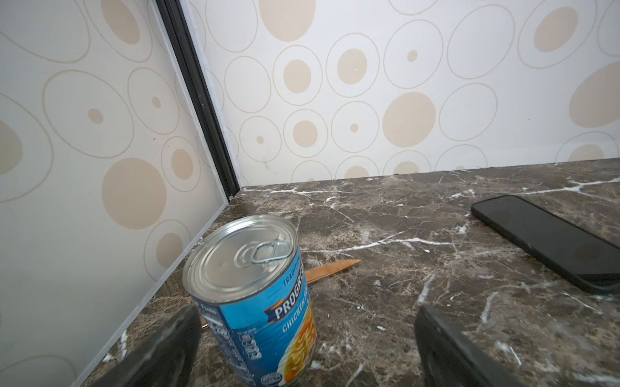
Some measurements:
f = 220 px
Question: In 3D, how far are the fingertips from the black phone at (550, 242)? Reply in plain English.
Answer: Measured at the fingertips, my distance to the black phone at (550, 242) is 32.4 cm.

Question: Report the distance the can at (255, 302) lies ahead of the fingertips along the gripper's heading. Reply in plain English.
Answer: The axial distance from the jaws to the can at (255, 302) is 3.2 cm.

Question: Would lining up on the can at (255, 302) mean heading right?
Answer: no

